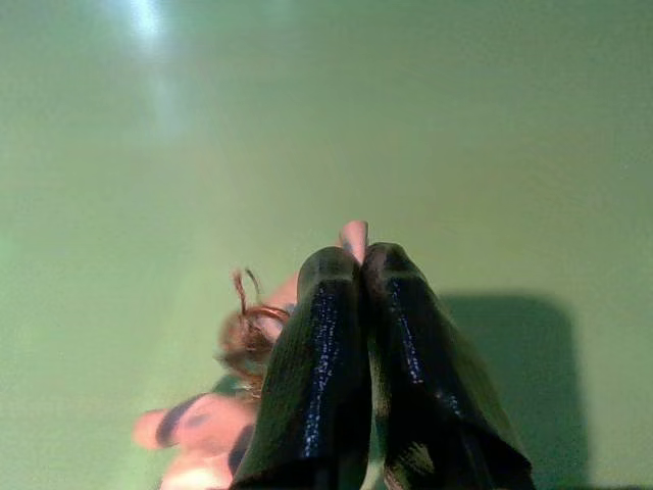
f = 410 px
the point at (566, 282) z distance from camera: 14.4 centimeters
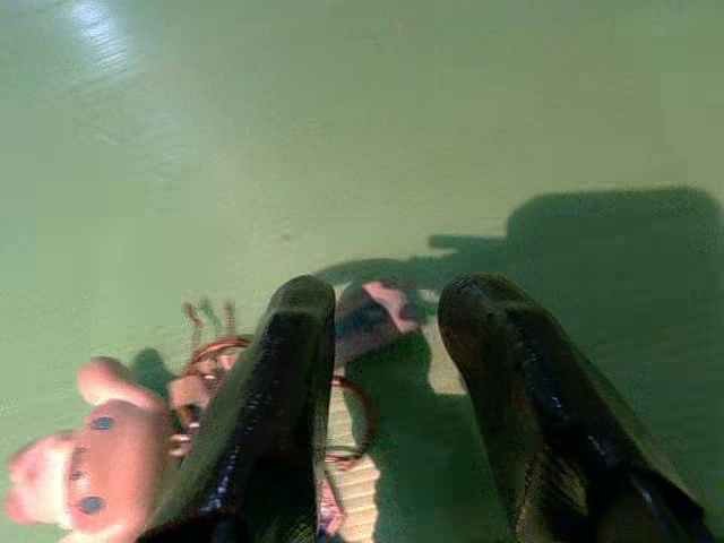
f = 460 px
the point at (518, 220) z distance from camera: 12.2 centimeters
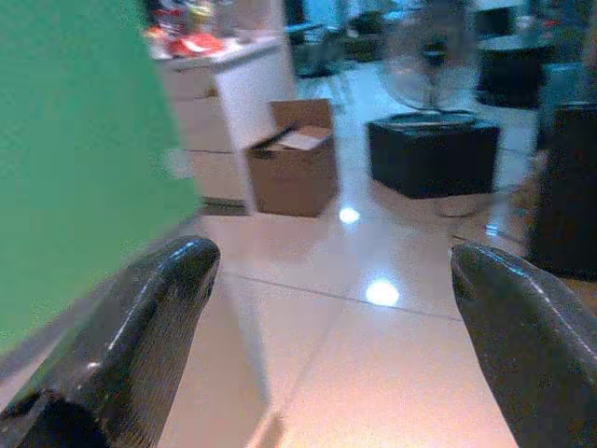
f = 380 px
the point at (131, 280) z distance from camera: 7.5 centimeters
